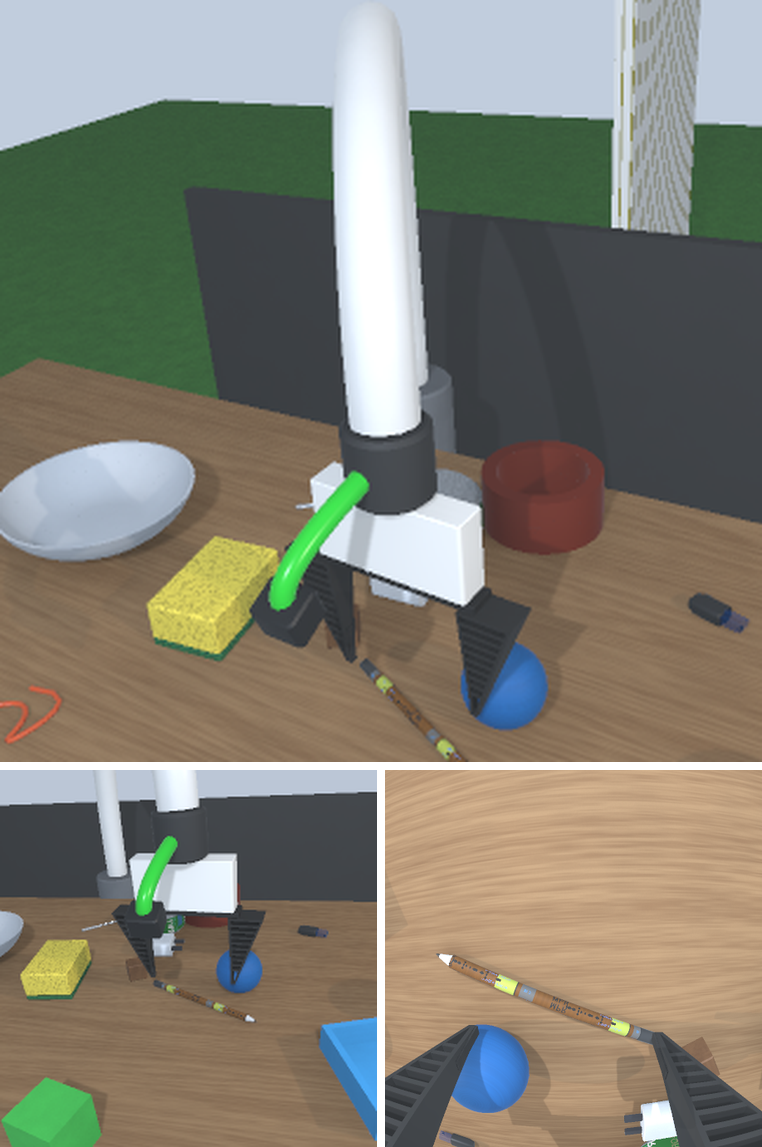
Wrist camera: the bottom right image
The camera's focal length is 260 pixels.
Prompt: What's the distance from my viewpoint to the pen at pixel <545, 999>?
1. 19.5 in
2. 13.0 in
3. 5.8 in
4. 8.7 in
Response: 3. 5.8 in

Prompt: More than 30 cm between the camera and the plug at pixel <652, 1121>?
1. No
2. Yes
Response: 1. No

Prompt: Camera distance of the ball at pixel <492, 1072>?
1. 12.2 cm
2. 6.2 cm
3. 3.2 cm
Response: 1. 12.2 cm

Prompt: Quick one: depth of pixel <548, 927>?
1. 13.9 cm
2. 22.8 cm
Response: 1. 13.9 cm

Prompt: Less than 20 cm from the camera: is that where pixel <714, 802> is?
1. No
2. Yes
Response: 2. Yes

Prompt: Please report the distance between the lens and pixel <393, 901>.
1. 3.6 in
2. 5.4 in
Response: 2. 5.4 in

